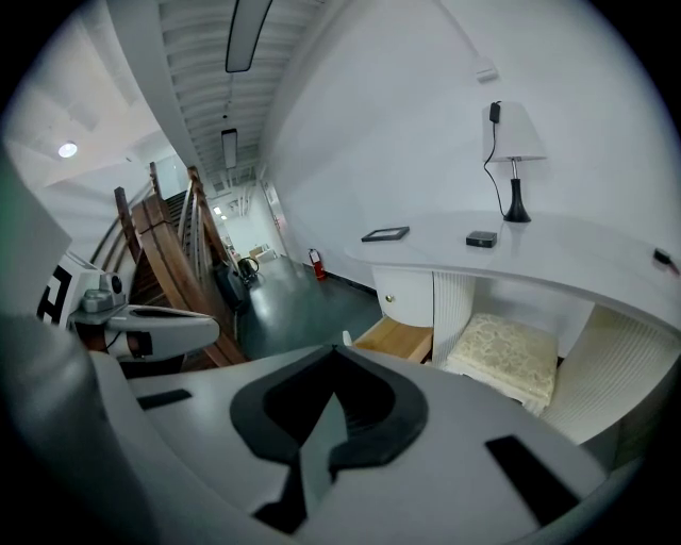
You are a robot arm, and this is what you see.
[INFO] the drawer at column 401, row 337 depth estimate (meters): 0.7
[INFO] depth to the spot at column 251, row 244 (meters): 3.8
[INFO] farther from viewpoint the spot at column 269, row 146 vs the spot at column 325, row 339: spot at column 269, row 146
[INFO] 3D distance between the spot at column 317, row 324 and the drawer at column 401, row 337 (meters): 0.9
